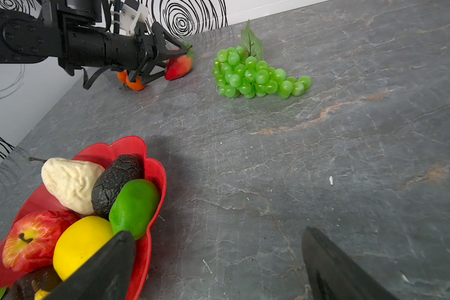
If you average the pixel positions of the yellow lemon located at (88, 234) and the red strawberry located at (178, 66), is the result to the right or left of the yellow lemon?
right

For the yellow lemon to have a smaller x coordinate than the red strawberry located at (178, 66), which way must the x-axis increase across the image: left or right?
right

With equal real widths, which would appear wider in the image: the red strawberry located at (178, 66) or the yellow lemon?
the yellow lemon

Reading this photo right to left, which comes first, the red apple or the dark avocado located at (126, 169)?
the dark avocado

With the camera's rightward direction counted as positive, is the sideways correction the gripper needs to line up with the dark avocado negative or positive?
negative

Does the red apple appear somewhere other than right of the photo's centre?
yes

